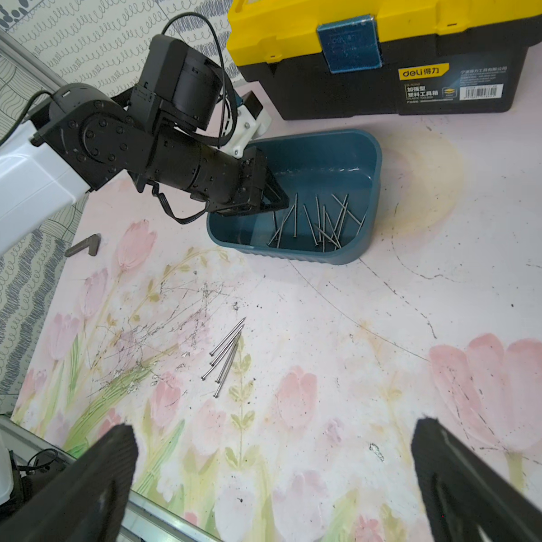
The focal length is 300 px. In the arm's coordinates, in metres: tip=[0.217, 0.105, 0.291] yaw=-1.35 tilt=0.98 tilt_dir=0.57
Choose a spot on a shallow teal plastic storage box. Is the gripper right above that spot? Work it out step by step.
Shallow teal plastic storage box: at (321, 164)
Spot straight below the gripper: (389, 422)
Offset right in the picture ≈ -0.047 m
Offset up in the picture ≈ 0.324 m
Picture right, in the arm's axes = (cos(yaw), sin(yaw)) = (cos(-1.35), sin(-1.35)) = (0.219, -0.976)
Picture up, in the arm's axes = (-sin(yaw), cos(yaw)) = (0.976, 0.219)
Move = offset right · picture right + offset up · picture up = -0.047 · (0.219, -0.976) + 0.324 · (0.976, 0.219) = (0.306, 0.117) m
New position = tip + move = (0.217, 0.105) + (0.306, 0.117) = (0.523, 0.222) m
Length of the move = √(0.306² + 0.117²) = 0.328 m
Lined up (within 0.02 m)? 0.328 ≥ 0.02, so no
